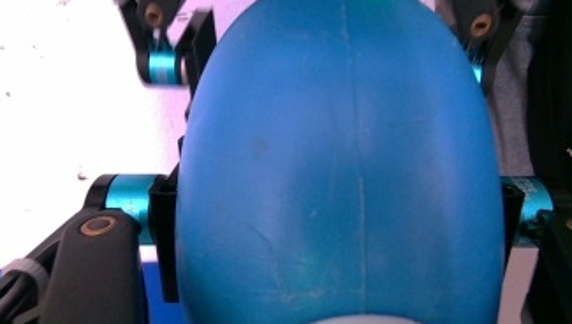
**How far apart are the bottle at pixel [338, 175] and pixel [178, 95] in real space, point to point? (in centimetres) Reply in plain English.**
distance from the bottle at pixel [338, 175] to pixel [178, 95] is roughly 22.2cm

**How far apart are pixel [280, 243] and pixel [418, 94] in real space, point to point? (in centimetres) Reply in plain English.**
distance from pixel [280, 243] to pixel [418, 94] is roughly 3.7cm

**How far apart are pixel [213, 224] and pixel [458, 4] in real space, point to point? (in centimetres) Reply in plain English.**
distance from pixel [213, 224] to pixel [458, 4] is roughly 9.9cm

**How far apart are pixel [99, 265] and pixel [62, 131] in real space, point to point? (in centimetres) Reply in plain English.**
distance from pixel [99, 265] to pixel [62, 131] is roughly 25.3cm

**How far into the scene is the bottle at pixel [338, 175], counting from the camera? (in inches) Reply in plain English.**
From the lens, the bottle at pixel [338, 175] is about 2.6in away.

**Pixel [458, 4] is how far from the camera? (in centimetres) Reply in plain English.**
Pixel [458, 4] appears at a camera distance of 11.4cm.

